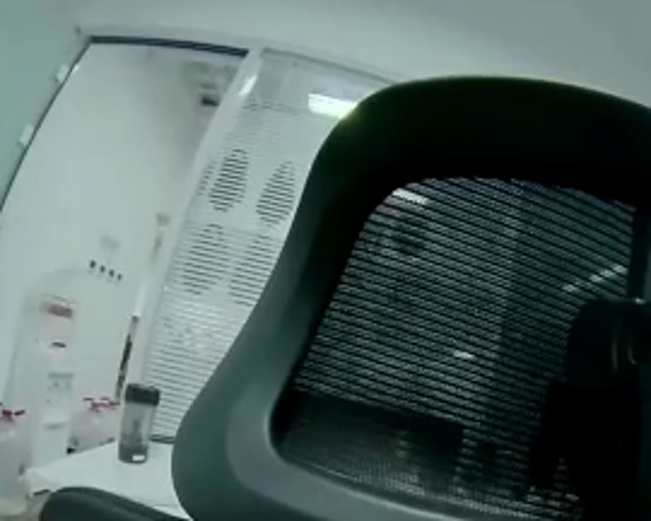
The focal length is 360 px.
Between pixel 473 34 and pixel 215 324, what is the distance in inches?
74.53

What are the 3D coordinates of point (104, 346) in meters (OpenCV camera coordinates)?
(-1.815, 0.599, 2.843)

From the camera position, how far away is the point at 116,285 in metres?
2.945

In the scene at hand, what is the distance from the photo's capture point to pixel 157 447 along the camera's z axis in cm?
103.3

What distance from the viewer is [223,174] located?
1544 mm

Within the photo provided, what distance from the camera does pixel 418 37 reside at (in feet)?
5.752

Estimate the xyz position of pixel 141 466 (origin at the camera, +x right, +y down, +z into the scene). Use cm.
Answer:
(-50.8, 49.6, 83.7)

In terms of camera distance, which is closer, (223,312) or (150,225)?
(223,312)

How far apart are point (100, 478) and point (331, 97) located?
160.1 cm

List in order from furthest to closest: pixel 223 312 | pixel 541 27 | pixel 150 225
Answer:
pixel 150 225 > pixel 541 27 > pixel 223 312

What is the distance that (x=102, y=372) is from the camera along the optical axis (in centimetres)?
281.3

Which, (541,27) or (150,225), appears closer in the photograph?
(541,27)

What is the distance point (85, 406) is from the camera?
96.79 inches

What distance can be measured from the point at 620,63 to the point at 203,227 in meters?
2.605

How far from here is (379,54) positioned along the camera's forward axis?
5.586 feet

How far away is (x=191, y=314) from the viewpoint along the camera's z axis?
1.378m

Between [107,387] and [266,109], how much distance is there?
8.467 feet

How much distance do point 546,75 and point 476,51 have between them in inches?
16.15

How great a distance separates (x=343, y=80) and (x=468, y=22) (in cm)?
83.0

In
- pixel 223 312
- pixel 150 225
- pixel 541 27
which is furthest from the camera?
pixel 150 225

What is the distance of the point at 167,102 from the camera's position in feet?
10.288

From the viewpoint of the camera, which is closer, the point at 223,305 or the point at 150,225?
the point at 223,305

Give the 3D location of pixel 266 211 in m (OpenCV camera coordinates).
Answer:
(-0.231, -0.194, 1.496)
